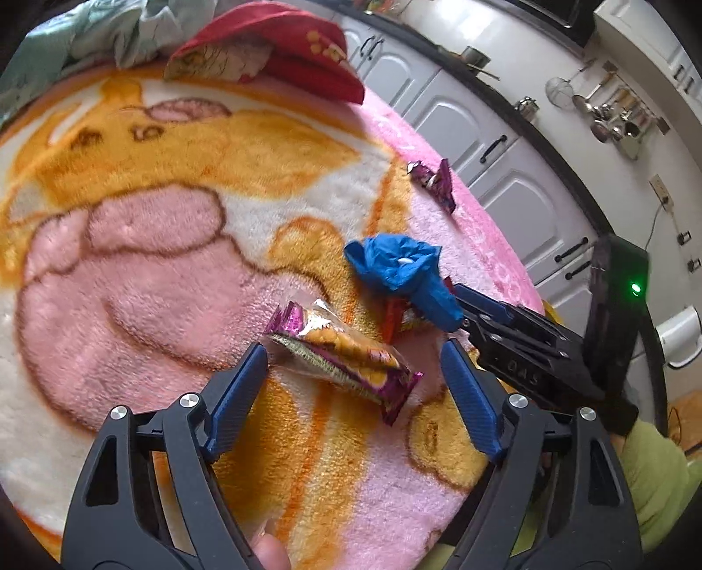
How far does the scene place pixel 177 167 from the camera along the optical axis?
14.5 cm

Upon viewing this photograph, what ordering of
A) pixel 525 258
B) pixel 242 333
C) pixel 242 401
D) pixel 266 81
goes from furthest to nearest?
pixel 525 258 > pixel 266 81 > pixel 242 333 > pixel 242 401

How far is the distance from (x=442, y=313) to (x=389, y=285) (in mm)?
35

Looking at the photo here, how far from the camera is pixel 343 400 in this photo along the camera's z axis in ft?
0.423

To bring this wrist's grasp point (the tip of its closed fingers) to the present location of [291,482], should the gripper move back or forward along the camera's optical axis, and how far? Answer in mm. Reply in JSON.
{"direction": "back", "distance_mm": 36}

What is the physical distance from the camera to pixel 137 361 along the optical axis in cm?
8.7

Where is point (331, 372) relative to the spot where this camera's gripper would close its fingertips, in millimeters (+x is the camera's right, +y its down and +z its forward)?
(-9, 8, -11)

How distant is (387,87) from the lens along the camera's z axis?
0.940 metres

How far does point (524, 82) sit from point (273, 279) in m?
1.581

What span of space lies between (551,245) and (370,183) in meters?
0.722

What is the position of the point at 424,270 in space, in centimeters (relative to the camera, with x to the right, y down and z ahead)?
(4.2, -0.5, 14.9)

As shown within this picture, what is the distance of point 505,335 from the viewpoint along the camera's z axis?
0.430 ft

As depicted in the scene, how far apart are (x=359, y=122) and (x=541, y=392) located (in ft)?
1.162

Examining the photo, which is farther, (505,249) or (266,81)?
(505,249)

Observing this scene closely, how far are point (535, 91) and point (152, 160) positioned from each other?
1.570 metres

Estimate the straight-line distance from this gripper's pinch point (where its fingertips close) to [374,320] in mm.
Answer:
39

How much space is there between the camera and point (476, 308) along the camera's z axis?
162mm

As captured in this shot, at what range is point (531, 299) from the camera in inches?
12.98

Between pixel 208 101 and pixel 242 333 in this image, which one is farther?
pixel 208 101

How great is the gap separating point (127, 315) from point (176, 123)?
0.167m

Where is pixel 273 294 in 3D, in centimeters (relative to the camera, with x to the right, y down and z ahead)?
(-4.1, 0.8, 14.0)

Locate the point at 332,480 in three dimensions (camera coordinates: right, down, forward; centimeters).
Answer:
(-0.8, 9.6, 10.3)

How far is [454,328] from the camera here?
0.484 feet

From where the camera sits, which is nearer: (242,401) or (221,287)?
(242,401)

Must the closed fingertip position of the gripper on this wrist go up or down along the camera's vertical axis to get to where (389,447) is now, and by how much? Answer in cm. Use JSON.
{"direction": "down", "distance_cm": 5.7}

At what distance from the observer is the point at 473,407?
0.082 meters

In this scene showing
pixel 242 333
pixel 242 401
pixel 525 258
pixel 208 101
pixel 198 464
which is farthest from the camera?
pixel 525 258
